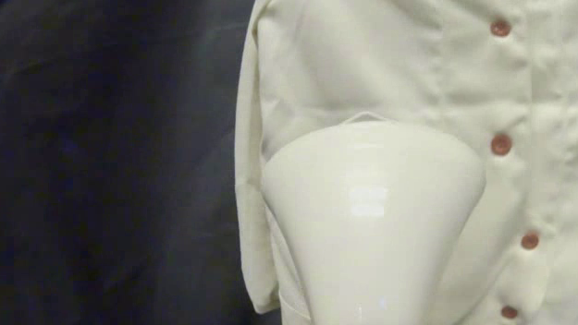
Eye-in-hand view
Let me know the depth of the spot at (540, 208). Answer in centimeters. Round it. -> 14
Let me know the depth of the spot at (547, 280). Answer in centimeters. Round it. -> 14
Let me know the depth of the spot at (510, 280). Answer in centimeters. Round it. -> 16
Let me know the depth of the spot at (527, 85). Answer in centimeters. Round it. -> 14
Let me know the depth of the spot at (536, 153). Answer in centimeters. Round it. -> 14
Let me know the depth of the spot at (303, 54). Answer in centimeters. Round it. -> 21
